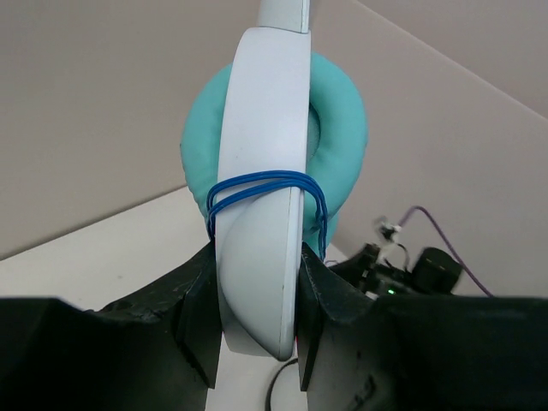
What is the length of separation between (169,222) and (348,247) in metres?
0.526

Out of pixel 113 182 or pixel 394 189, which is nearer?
pixel 113 182

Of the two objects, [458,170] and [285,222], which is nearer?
[285,222]

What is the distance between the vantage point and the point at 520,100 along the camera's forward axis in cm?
63.4

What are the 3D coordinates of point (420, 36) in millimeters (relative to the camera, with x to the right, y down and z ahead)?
(306, -359, 695)

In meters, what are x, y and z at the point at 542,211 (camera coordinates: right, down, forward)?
(0.548, 0.005, 0.680)

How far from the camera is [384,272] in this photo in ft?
1.959

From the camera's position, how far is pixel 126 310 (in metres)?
0.069

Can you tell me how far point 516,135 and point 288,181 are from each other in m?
0.743

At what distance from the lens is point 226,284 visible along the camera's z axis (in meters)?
0.106

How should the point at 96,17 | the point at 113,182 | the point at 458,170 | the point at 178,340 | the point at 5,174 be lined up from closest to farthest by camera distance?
the point at 178,340, the point at 96,17, the point at 5,174, the point at 113,182, the point at 458,170

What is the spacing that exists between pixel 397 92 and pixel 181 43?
482 mm

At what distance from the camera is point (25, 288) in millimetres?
594

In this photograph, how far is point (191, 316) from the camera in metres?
0.076

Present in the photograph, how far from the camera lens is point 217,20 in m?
0.599

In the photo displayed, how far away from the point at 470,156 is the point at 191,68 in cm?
60.9

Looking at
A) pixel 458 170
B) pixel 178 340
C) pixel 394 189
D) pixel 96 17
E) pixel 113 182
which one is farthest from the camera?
pixel 394 189

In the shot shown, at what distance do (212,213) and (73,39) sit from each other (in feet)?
1.545

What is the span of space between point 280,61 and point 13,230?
66.9 cm

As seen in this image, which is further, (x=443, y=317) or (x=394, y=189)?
(x=394, y=189)

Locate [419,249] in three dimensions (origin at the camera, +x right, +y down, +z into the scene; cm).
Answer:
(38.0, 10.8, 87.9)

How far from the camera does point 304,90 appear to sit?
11.0 centimetres

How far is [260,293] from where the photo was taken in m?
0.102
